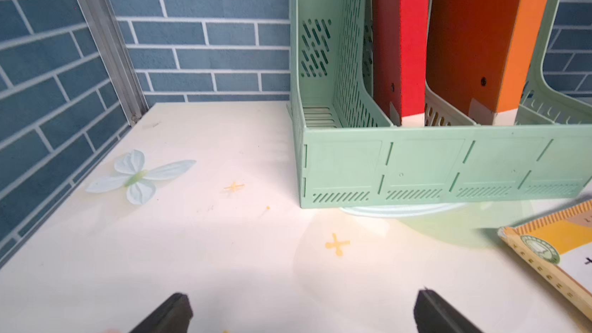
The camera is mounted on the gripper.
With respect to the gripper, is the book at pixel (585, 246) located on the left or on the right?
Answer: right
With 16 centimetres more along my pointing direction, would I still be short of the book at pixel (585, 246)? True or false?
Answer: false
